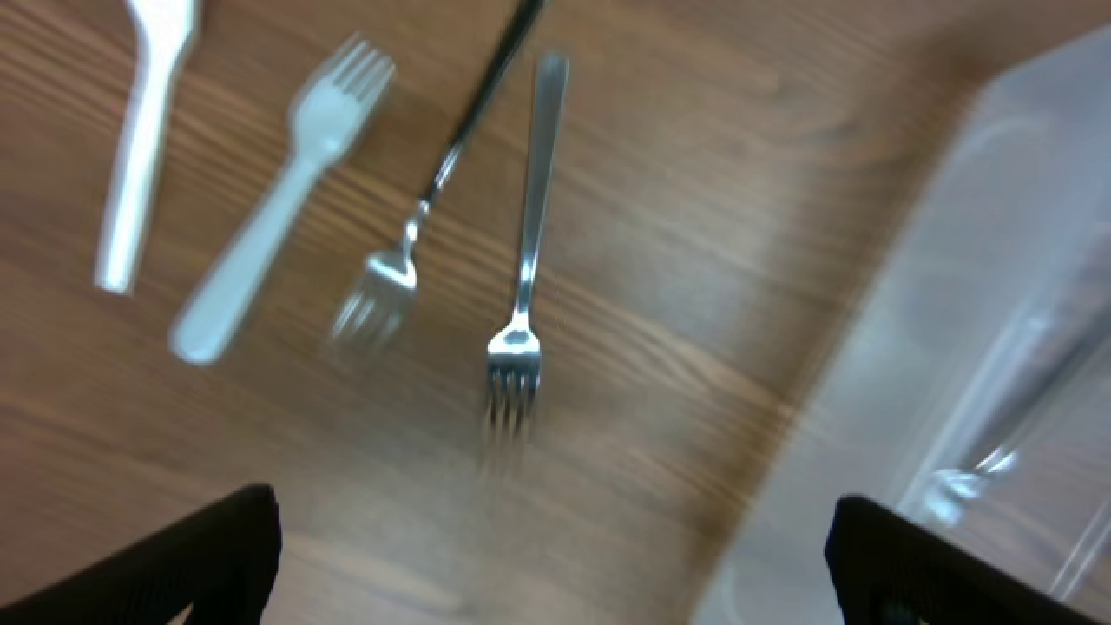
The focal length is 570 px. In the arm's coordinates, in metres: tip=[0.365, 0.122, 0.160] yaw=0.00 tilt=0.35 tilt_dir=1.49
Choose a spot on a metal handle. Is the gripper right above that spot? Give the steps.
Metal handle: at (552, 70)
Spot straight below the gripper: (545, 348)
Error right in the picture ≈ 0.003 m
Error up in the picture ≈ 0.122 m
Picture right, in the arm's axes = (cos(yaw), sin(yaw)) = (cos(0.00), sin(0.00)) = (1.000, 0.000)
Picture up, in the arm's axes = (-sin(yaw), cos(yaw)) = (0.000, 1.000)
Move = error right · picture right + error up · picture up = 0.003 · (1.000, 0.000) + 0.122 · (0.000, 1.000) = (0.003, 0.122) m
Target = tip + move = (0.365, 0.122) + (0.003, 0.122) = (0.368, 0.244) m
Distance to move = √(0.003² + 0.122²) = 0.122 m
Lined up (within 0.02 m)? 0.122 ≥ 0.02, so no
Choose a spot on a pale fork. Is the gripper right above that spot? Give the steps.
Pale fork: at (141, 148)
Spot straight below the gripper: (545, 348)
Error right in the picture ≈ -0.174 m
Error up in the picture ≈ 0.087 m
Picture right, in the arm's axes = (cos(yaw), sin(yaw)) = (cos(0.00), sin(0.00)) = (1.000, 0.000)
Picture up, in the arm's axes = (-sin(yaw), cos(yaw)) = (0.000, 1.000)
Move = error right · picture right + error up · picture up = -0.174 · (1.000, 0.000) + 0.087 · (0.000, 1.000) = (-0.174, 0.087) m
Target = tip + move = (0.365, 0.122) + (-0.174, 0.087) = (0.191, 0.209) m
Distance to move = √((-0.174)² + 0.087²) = 0.195 m
Lined up (within 0.02 m)? 0.195 ≥ 0.02, so no
